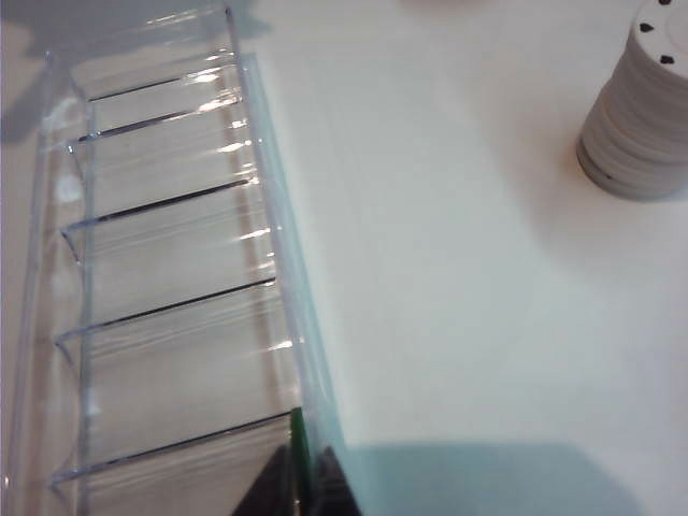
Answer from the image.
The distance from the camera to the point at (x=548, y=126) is 185 millimeters.
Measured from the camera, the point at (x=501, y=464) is 131 millimeters away.
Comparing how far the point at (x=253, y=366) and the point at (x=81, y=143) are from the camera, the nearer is the point at (x=253, y=366).
